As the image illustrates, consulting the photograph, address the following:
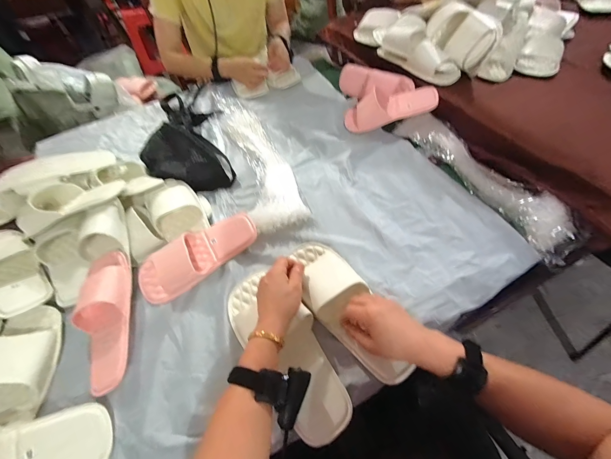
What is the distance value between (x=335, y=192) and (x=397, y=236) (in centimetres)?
17.0

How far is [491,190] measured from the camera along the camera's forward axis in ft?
2.004

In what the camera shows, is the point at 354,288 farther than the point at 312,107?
No

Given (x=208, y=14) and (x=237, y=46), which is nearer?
(x=208, y=14)

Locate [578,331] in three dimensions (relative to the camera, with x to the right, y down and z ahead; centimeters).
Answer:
(102.2, 38.1, 106.5)

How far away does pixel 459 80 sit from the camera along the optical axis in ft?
2.305

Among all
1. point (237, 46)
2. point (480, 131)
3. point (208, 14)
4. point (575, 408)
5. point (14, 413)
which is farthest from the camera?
point (237, 46)

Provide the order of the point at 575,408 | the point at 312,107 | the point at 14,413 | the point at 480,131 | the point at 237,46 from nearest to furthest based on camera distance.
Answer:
the point at 575,408
the point at 14,413
the point at 480,131
the point at 312,107
the point at 237,46

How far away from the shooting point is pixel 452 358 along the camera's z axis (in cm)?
35.4

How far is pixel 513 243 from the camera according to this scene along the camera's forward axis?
0.553 m

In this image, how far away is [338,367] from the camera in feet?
1.482

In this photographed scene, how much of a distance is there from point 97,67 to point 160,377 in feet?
8.620

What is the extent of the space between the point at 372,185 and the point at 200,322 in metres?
0.462

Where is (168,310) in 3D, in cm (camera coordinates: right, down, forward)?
(-24.6, 14.6, 51.1)

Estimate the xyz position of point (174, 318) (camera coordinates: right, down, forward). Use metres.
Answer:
(-0.231, 0.157, 0.502)

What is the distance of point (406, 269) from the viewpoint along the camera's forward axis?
523mm

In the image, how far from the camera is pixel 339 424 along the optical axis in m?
0.399

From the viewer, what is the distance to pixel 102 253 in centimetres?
56.4

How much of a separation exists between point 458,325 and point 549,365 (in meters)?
0.323

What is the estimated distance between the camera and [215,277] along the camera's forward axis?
1.776 ft

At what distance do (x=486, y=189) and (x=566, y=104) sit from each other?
1.144ft

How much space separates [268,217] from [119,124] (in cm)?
62.5

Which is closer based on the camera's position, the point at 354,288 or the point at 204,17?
the point at 354,288
